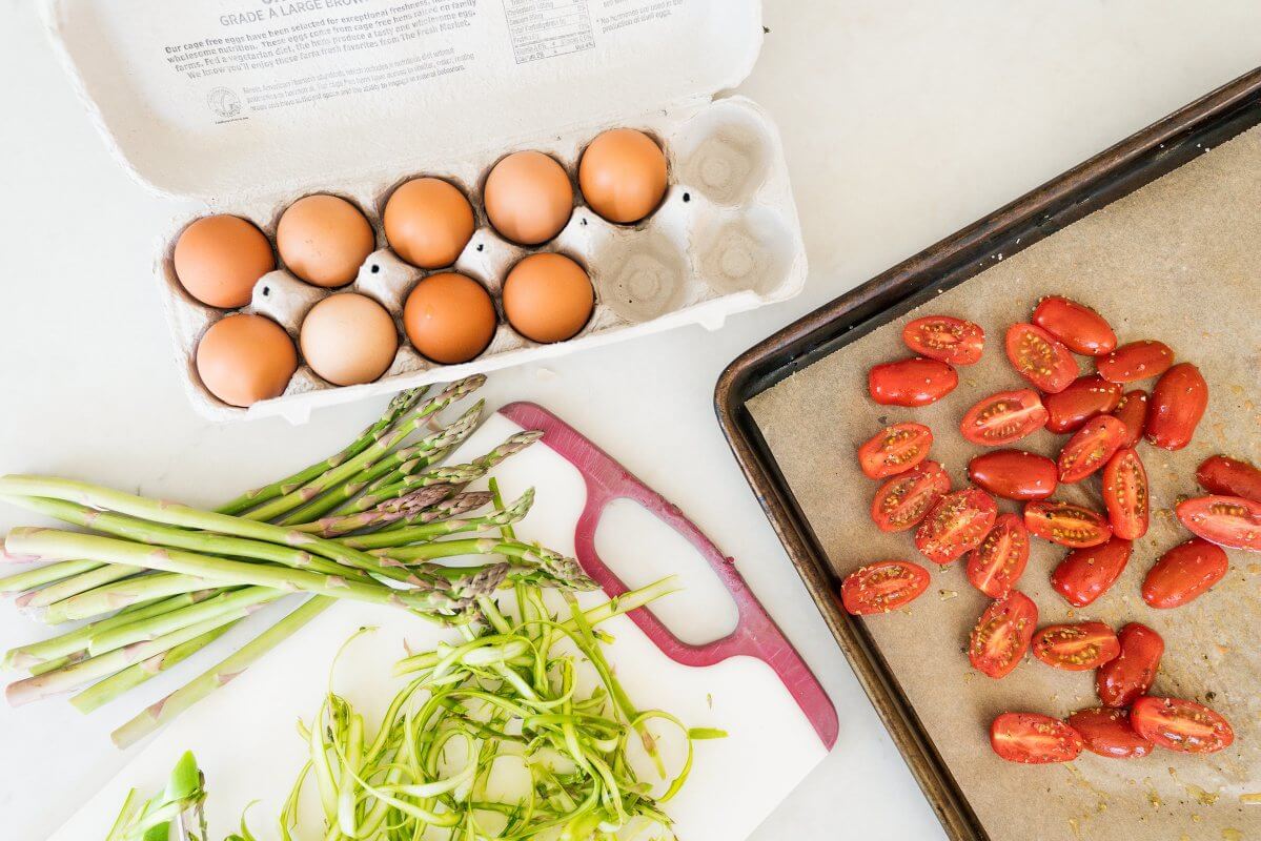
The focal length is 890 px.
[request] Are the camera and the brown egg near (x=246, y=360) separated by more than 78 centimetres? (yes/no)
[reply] no
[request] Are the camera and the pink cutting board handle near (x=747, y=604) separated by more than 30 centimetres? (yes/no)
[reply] yes
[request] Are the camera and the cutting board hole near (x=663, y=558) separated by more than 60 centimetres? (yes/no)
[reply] no
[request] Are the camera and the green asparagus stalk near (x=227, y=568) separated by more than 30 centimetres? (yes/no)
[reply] yes
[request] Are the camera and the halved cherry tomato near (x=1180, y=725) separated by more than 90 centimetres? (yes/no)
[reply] no
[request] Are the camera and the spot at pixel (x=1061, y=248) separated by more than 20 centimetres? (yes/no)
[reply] yes
